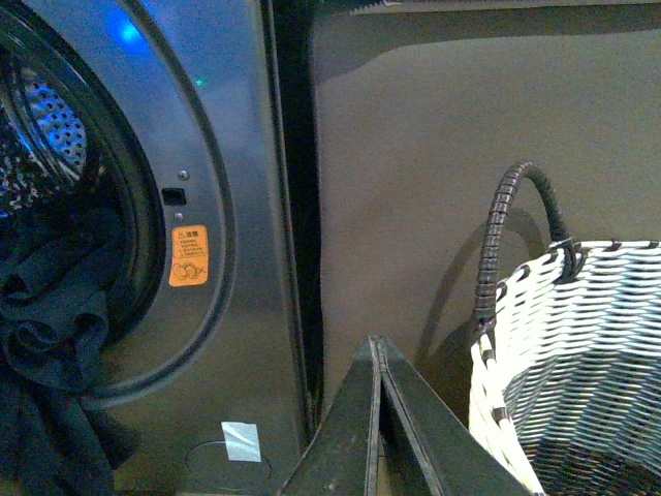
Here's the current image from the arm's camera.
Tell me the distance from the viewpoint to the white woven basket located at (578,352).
About 39.9cm.
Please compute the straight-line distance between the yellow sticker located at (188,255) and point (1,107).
About 62.5cm.
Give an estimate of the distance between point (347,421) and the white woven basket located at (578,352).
About 41.3cm.
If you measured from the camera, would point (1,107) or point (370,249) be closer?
Point (370,249).
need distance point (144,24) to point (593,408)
About 55.2cm.
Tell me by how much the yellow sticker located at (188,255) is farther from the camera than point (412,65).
About 7.4cm.
